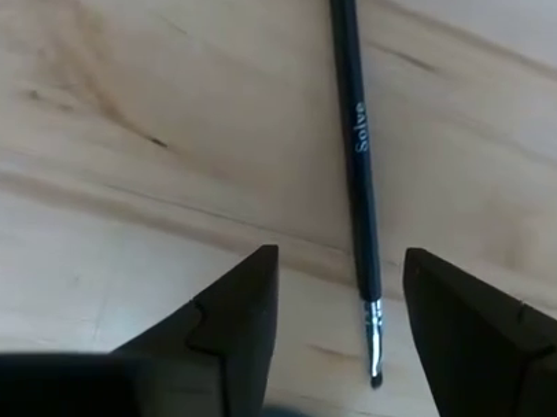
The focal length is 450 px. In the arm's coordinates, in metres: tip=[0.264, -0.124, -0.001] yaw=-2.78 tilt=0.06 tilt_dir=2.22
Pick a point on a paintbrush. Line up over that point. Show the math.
Paintbrush: at (354, 173)
Where the gripper would land: (339, 241)
Offset right in the picture ~ 0.002 m
Offset up in the picture ~ 0.020 m
Picture right, in the arm's axes = (cos(yaw), sin(yaw)) = (cos(-2.78), sin(-2.78)) = (-0.935, -0.354)
Picture up, in the arm's axes = (-sin(yaw), cos(yaw)) = (0.354, -0.935)
Move = offset right * picture right + offset up * picture up = 0.002 * (-0.935, -0.354) + 0.020 * (0.354, -0.935) = (0.005, -0.019) m
Target = tip + move = (0.264, -0.124) + (0.005, -0.019) = (0.269, -0.143) m
Distance to move = sqrt(0.005**2 + (-0.019)**2) = 0.01965 m
Lined up already (within 0.02 m)? 0.01965 < 0.02, so yes
